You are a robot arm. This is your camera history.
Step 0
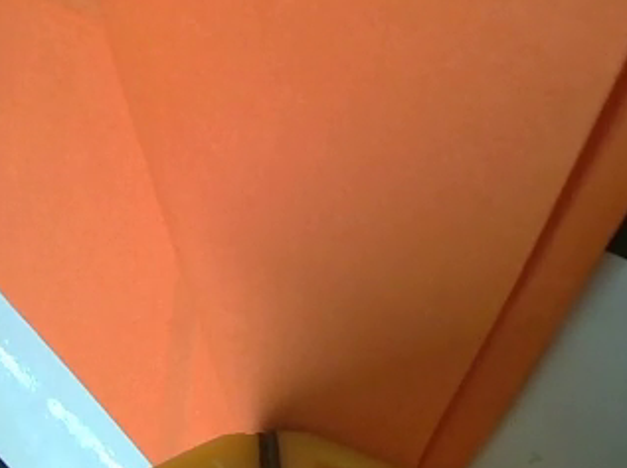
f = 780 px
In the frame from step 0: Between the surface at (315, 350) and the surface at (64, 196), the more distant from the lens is the surface at (64, 196).
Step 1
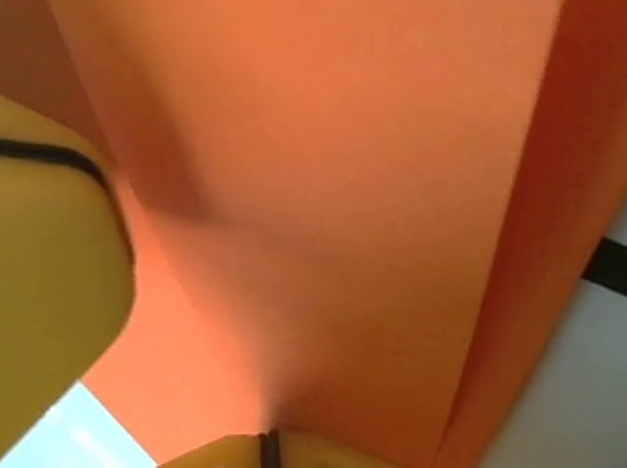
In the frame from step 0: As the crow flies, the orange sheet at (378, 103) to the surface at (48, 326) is 77 millimetres.
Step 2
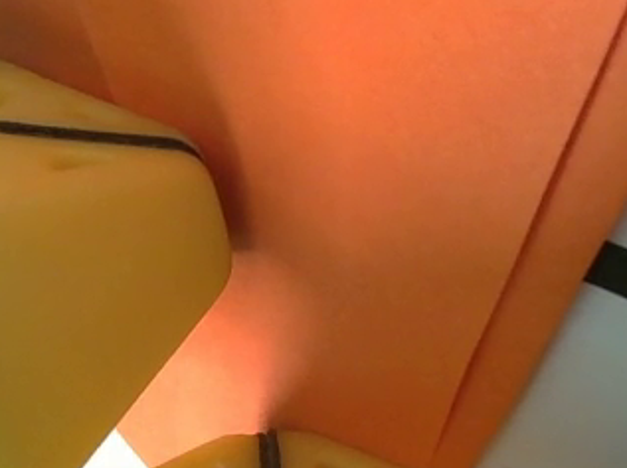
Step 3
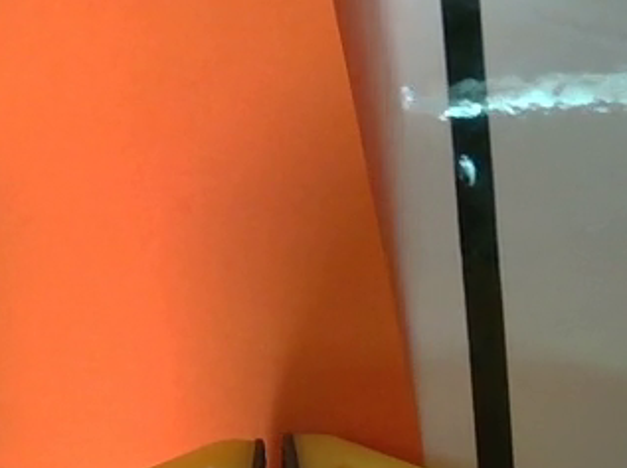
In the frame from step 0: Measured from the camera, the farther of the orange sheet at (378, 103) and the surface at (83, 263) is the surface at (83, 263).
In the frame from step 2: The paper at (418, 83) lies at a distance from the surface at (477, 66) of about 6 millimetres.
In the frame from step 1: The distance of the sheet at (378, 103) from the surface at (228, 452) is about 42 millimetres.
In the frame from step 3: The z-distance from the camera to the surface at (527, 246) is 75 millimetres.
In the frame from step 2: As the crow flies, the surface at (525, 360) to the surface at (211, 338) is 41 millimetres.
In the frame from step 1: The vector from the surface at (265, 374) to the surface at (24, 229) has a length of 36 millimetres.
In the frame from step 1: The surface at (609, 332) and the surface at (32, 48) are 81 millimetres apart.
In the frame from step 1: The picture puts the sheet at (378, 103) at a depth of 64 millimetres.
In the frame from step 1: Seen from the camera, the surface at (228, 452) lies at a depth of 84 millimetres.
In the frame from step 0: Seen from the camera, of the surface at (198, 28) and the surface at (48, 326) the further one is the surface at (48, 326).
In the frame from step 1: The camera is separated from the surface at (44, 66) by 103 millimetres.
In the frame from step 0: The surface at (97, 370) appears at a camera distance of 118 millimetres.
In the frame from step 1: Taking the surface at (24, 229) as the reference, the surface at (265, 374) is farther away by 27 millimetres.
